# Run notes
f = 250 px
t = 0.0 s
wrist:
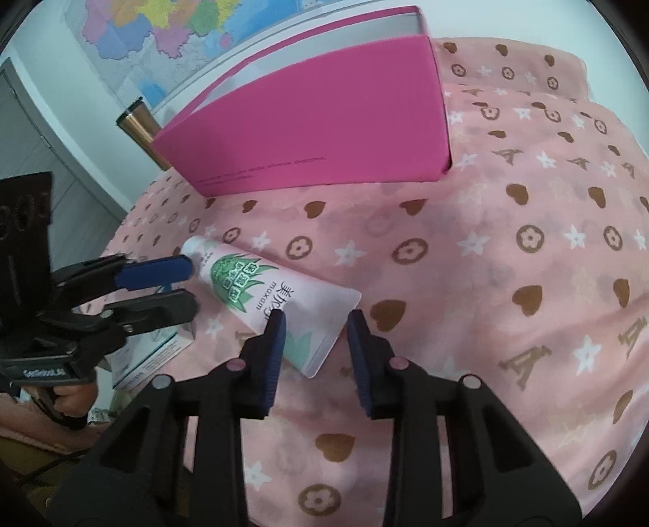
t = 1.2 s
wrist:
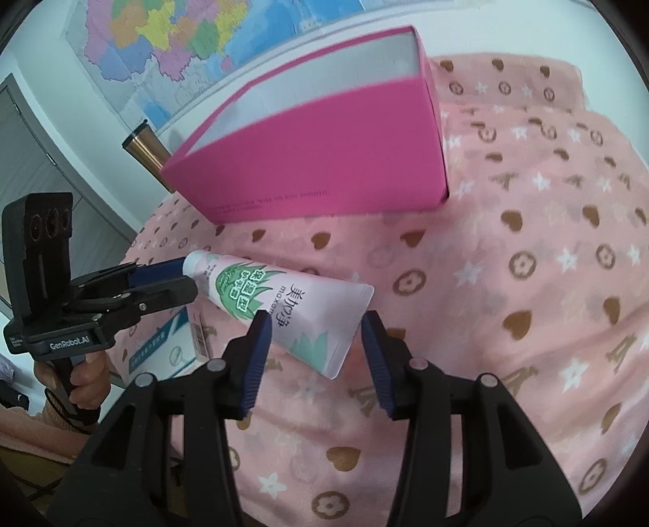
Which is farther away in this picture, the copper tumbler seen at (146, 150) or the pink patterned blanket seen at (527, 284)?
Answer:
copper tumbler
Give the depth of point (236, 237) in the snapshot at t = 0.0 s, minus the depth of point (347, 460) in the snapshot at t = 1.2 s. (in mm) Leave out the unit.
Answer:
117
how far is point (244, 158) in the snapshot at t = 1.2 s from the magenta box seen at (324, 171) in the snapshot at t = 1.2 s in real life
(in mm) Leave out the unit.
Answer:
69
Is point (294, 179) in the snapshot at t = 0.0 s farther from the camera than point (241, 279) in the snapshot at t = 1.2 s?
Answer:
Yes.
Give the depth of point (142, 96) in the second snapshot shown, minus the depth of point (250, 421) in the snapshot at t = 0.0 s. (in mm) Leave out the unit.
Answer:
330
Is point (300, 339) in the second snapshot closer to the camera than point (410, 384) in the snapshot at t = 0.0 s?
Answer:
No.
